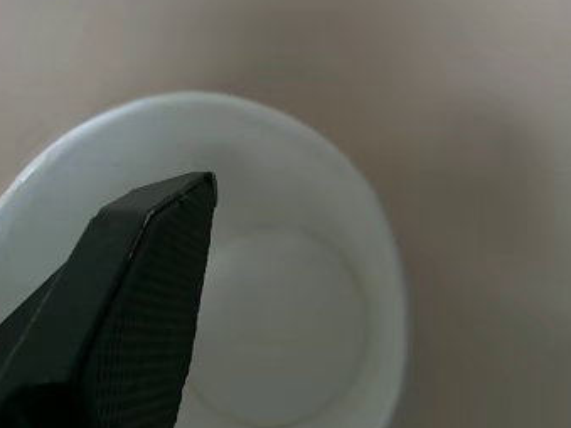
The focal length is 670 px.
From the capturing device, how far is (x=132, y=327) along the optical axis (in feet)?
0.23

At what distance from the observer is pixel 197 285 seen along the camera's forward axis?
9.6cm

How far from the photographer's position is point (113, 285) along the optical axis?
0.07 m

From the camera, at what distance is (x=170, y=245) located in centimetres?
8.3

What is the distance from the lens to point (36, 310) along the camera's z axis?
6.8 cm

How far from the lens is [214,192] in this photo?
0.11 meters

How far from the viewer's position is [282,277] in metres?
0.17

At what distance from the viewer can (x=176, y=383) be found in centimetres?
8.6

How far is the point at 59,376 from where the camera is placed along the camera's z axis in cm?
6.2
